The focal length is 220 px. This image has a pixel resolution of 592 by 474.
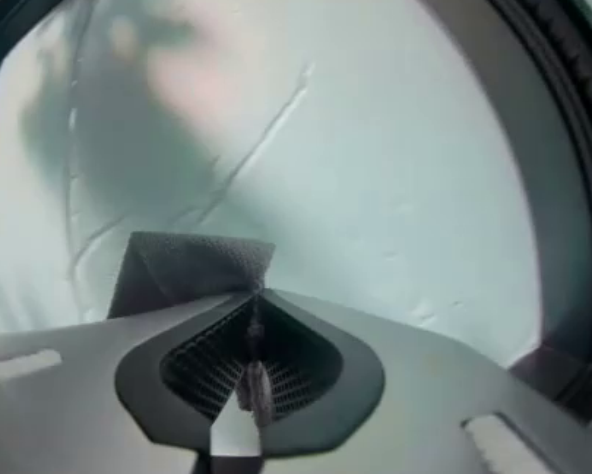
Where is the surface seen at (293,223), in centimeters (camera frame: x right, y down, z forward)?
(-0.2, -0.9, 14.7)

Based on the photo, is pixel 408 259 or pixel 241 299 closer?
pixel 241 299

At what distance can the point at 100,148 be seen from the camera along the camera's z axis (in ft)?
0.471

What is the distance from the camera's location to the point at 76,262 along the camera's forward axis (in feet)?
0.485

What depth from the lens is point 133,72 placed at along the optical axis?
0.140 meters

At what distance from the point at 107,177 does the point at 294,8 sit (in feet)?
0.774

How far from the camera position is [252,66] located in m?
0.141

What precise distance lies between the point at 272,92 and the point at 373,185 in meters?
0.101

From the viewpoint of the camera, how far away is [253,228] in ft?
0.482

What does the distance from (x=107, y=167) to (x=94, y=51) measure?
17.8 cm

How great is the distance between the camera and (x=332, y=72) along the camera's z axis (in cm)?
14.1

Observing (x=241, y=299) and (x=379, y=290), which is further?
(x=379, y=290)

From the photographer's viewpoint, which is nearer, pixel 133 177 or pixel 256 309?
pixel 256 309

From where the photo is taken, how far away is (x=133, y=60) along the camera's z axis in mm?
140

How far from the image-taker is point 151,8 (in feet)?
0.444

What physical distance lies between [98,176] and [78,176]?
3.1 cm

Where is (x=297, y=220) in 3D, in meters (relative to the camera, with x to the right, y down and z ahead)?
(0.001, -0.011, 0.147)

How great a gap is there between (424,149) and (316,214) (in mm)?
93

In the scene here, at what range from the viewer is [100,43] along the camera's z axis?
0.450ft

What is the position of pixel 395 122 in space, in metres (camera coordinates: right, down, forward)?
(0.075, -0.080, 0.143)

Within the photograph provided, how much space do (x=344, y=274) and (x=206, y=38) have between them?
23.1 cm
